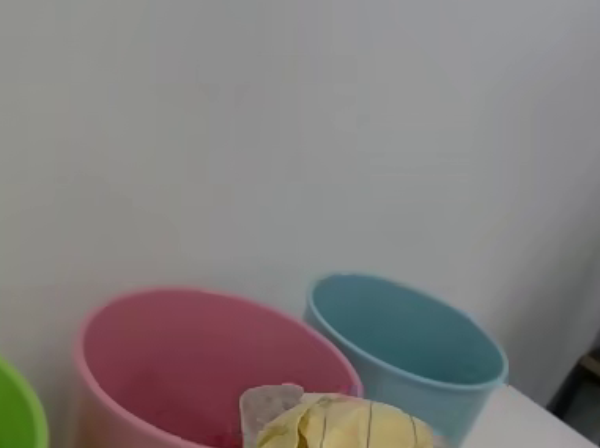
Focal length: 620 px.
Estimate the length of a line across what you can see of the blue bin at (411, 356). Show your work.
Actual span ≈ 15.3 cm
Opposite edges: (311, 291), (487, 399)
Span in the image = √((487 − 311)² + (399 − 291)²) = 206 px
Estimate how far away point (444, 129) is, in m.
0.63
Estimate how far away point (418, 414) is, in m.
0.41
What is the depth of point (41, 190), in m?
0.39
